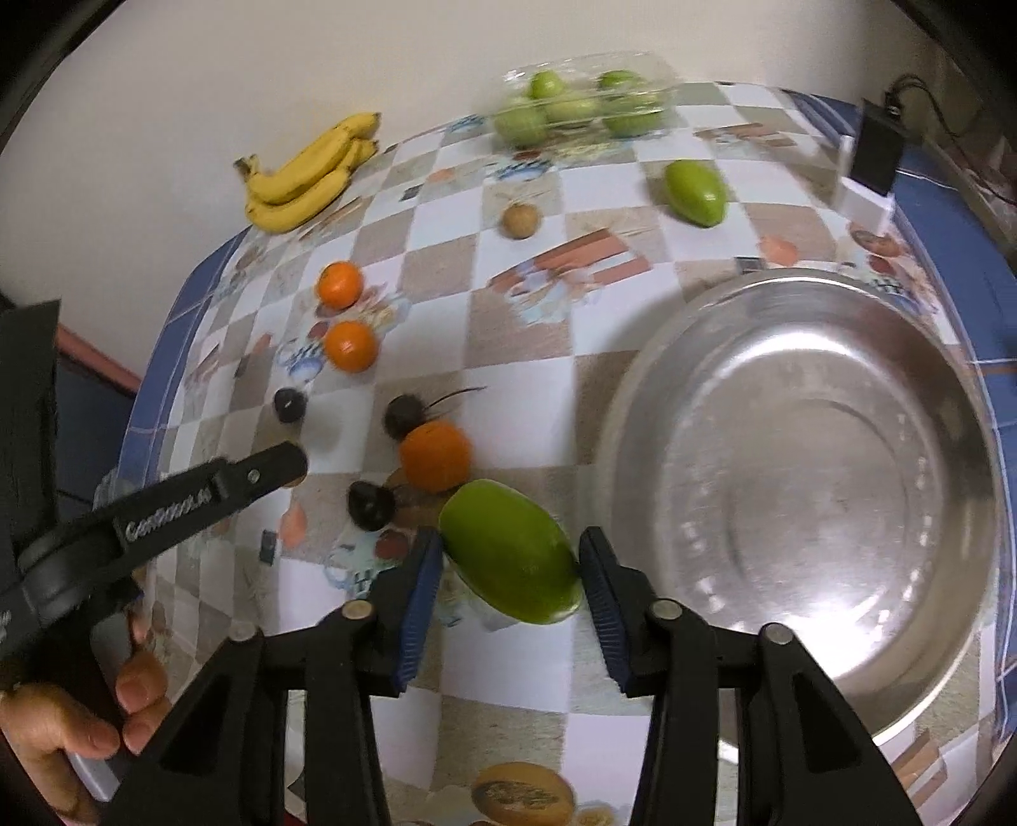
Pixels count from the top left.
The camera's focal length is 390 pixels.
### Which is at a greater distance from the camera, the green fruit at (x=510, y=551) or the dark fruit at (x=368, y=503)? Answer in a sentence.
Of the green fruit at (x=510, y=551) and the dark fruit at (x=368, y=503), the camera is farther from the dark fruit.

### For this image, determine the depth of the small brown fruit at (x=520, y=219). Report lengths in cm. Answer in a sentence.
The distance from the camera to the small brown fruit at (x=520, y=219) is 23.5 cm.

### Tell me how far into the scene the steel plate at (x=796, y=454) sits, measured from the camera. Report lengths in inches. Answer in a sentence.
The camera sees the steel plate at (x=796, y=454) at a depth of 6.0 in.

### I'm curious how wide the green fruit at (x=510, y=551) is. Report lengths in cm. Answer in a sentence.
To fit around the green fruit at (x=510, y=551), the fingers should spread 3.5 cm.

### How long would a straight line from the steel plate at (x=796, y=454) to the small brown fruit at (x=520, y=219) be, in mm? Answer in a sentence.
Between the steel plate at (x=796, y=454) and the small brown fruit at (x=520, y=219), the distance is 221 mm.

